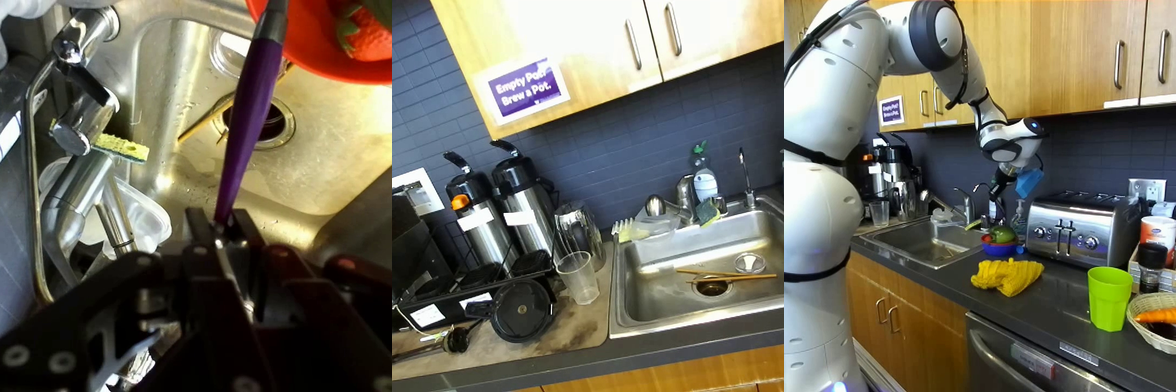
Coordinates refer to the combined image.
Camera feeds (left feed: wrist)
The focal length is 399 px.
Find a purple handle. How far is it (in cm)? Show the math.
Pixel: (248, 108)
Edge pixels: (232, 106), (267, 116)
Size in the image = sqrt((267 - 232)^2 + (116 - 106)^2) = 36 px
Actual size ≈ 1.3 cm
Distance = focal length * actual size / size in the image = 399 * 1.3 / 36 = 14.4 cm
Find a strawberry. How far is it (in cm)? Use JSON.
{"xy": [373, 41], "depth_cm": 22.2}
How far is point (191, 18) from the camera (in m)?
0.314
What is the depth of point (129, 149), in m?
0.438
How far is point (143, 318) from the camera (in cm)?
12.1
